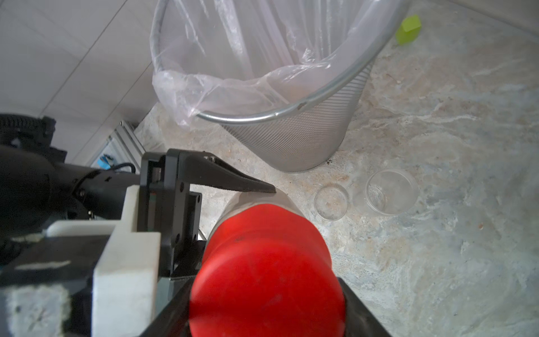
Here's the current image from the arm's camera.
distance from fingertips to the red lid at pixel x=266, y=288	2.6 cm
